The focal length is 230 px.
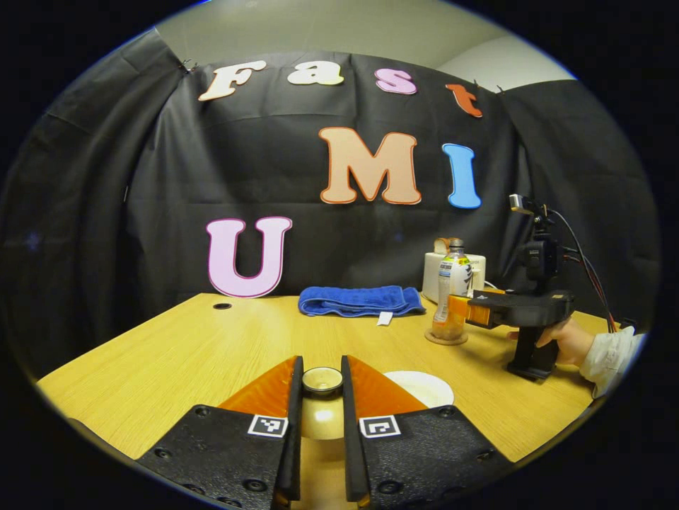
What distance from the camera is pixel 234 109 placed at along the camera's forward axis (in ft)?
2.149

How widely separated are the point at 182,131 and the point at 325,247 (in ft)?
2.631

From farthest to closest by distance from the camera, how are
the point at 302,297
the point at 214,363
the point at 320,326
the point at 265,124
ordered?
1. the point at 265,124
2. the point at 302,297
3. the point at 320,326
4. the point at 214,363

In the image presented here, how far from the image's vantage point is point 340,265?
74.2cm

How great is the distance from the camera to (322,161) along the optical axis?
692 millimetres

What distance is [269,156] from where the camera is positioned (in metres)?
0.685

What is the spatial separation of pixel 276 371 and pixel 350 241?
2.060ft

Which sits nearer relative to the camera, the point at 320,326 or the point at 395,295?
the point at 320,326

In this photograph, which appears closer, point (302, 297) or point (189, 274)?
point (302, 297)

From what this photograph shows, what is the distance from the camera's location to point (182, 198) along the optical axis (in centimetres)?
65.6

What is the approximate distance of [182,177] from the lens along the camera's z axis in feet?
2.128

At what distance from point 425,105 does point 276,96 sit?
618mm

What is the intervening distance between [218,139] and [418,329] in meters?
0.944

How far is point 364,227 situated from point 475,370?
57.7 centimetres

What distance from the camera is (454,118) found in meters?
0.727

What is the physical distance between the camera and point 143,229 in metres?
0.551

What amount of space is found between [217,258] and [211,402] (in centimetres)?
61.6

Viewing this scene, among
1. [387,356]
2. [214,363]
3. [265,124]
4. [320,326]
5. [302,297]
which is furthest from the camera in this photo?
[265,124]

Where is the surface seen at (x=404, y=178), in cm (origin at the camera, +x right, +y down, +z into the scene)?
(23.0, -30.2, 72.4)

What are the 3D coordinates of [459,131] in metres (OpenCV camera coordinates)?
(0.522, -0.595, 0.731)

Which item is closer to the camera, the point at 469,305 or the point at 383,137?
the point at 469,305

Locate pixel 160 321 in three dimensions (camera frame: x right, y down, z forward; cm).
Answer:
(-39.6, 16.8, 36.9)

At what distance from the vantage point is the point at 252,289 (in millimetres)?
685
